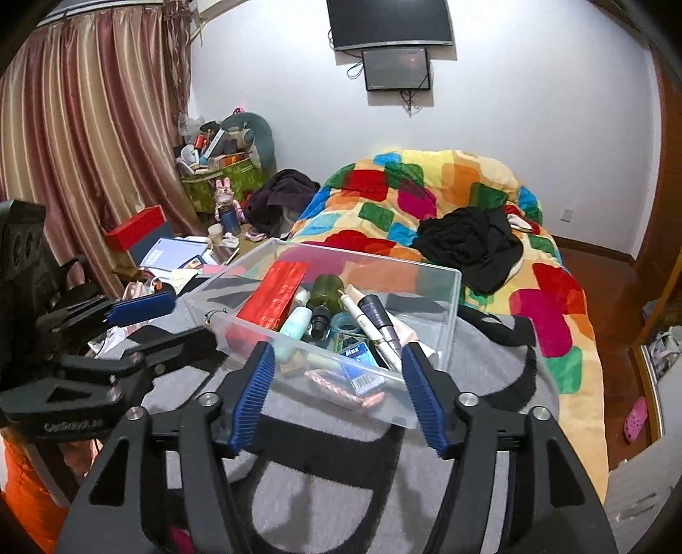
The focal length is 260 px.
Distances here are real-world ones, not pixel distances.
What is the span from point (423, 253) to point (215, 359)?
19.95 inches

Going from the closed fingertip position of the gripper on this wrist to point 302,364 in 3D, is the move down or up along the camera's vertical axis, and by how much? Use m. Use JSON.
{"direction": "down", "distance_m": 0.029}

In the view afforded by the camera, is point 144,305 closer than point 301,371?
Yes

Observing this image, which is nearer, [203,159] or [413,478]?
[413,478]

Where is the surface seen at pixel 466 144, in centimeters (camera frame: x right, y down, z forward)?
(83.3, -87.6, 134.6)

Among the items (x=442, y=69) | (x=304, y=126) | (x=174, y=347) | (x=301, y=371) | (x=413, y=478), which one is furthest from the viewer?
(x=304, y=126)

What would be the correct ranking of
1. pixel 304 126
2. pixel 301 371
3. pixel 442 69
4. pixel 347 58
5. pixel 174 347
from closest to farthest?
1. pixel 174 347
2. pixel 301 371
3. pixel 442 69
4. pixel 347 58
5. pixel 304 126

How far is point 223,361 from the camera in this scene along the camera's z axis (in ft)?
0.89

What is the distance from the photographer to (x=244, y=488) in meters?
0.15

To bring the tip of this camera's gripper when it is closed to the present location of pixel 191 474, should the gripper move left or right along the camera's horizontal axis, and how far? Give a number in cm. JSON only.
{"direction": "left", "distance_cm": 3.5}

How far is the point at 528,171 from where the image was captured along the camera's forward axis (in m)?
1.27

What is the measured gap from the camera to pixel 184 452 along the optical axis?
0.05 m

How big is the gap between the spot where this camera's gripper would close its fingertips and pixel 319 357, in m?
0.06

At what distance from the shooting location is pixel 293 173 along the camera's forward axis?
1118 millimetres

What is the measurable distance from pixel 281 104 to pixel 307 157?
46.1 centimetres

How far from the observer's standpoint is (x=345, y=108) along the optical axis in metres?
1.46

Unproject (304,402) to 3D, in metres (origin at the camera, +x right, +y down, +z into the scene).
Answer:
(-0.029, 0.111, 0.225)

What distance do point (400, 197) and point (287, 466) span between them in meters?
0.79

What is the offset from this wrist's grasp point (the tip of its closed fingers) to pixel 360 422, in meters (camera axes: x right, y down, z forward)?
(0.021, 0.084, 0.076)

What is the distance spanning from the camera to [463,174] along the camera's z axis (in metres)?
0.75

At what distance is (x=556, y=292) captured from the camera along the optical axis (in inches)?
17.64

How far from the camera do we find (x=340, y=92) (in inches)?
54.86

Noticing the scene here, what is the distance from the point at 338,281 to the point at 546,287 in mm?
499

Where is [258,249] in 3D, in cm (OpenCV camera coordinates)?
(-10.3, -4.5, 33.9)

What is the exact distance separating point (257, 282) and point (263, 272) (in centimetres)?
1.7

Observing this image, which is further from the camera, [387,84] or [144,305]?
[387,84]

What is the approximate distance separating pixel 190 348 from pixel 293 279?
19.9cm
